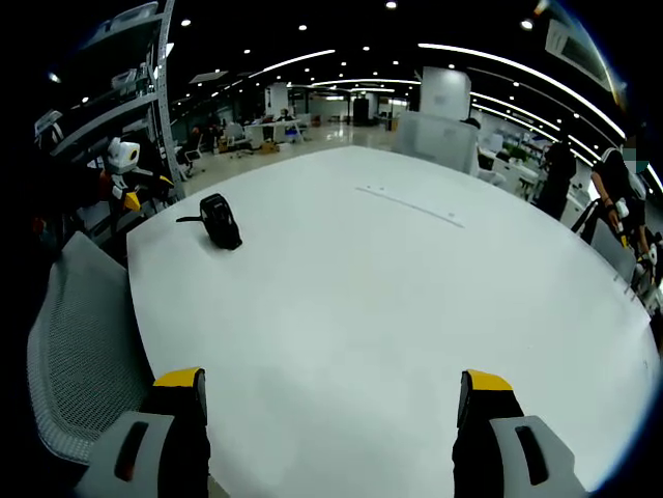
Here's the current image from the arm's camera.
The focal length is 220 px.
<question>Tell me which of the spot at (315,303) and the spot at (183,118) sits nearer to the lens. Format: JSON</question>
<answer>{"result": "spot at (315,303)"}</answer>
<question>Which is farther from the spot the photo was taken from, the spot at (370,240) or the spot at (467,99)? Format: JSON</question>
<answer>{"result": "spot at (467,99)"}</answer>
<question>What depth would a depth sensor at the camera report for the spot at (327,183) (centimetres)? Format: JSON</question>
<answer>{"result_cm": 54.7}</answer>
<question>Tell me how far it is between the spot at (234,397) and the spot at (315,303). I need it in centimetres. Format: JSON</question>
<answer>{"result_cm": 14.6}</answer>
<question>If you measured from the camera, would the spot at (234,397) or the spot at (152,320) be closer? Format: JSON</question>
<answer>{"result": "spot at (234,397)"}</answer>
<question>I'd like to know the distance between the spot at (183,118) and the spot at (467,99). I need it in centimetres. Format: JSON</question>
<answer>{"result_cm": 602.7}</answer>
